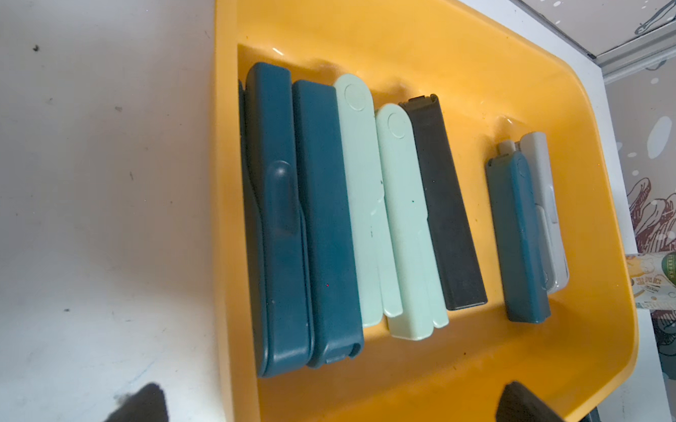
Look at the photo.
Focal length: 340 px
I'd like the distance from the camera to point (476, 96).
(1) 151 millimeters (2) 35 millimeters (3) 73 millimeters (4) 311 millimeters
(4) 311 millimeters
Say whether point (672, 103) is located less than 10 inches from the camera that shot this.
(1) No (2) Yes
(1) No
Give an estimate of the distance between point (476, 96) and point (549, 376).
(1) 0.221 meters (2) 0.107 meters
(1) 0.221 meters
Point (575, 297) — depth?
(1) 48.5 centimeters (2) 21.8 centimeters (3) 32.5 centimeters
(3) 32.5 centimeters
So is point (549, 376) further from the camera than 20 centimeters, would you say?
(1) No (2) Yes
(2) Yes
